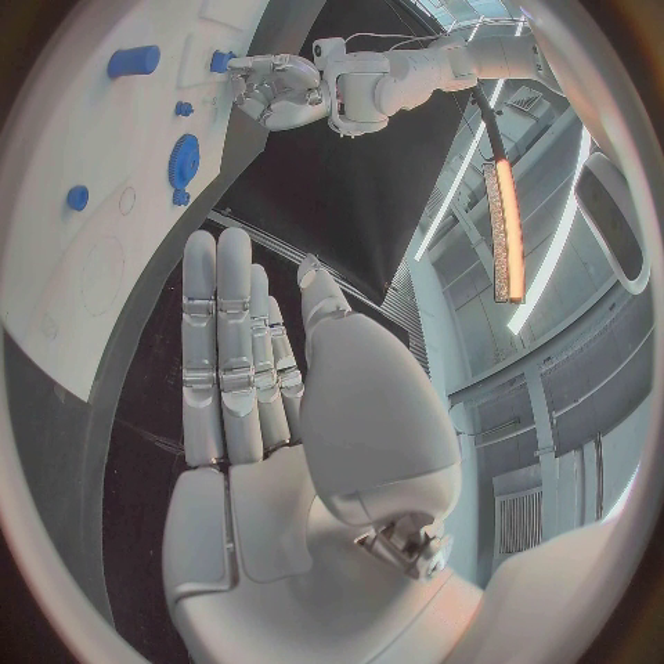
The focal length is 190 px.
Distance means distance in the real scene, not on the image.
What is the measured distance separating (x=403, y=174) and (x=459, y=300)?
238.7cm

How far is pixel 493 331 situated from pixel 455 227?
1444 mm

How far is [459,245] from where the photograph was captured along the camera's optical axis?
7.849 feet

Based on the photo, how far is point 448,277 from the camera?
8.716 feet

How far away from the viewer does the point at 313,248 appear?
1078 mm

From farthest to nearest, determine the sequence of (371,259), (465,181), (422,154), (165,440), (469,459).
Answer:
(465,181), (469,459), (371,259), (422,154), (165,440)

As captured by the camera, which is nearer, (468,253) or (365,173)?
(365,173)

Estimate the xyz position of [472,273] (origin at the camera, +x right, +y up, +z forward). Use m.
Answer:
(2.210, 0.697, 2.231)

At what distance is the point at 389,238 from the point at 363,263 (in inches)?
8.39

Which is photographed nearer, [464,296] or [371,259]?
[371,259]

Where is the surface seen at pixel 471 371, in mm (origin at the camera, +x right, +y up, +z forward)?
(2142, -472, 2222)

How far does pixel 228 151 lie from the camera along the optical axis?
29.1 cm

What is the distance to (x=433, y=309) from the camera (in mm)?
2170

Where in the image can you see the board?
(83, 264)

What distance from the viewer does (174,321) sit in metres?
0.67

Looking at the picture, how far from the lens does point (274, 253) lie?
3.252 feet

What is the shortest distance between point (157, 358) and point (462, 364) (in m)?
3.10

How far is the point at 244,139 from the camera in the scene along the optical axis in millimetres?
339
